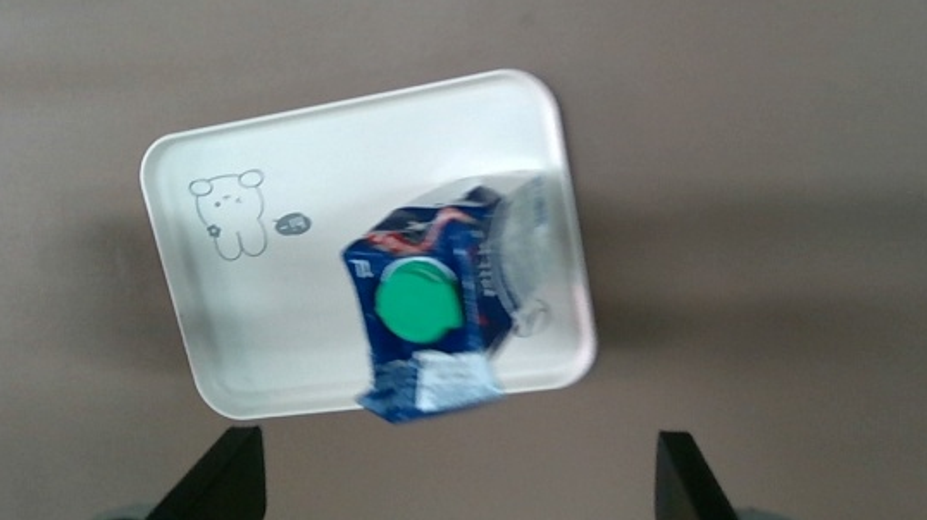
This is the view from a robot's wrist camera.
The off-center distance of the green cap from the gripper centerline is 2.5 cm to the left.
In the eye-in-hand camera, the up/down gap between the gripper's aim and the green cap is 0.3 cm up.
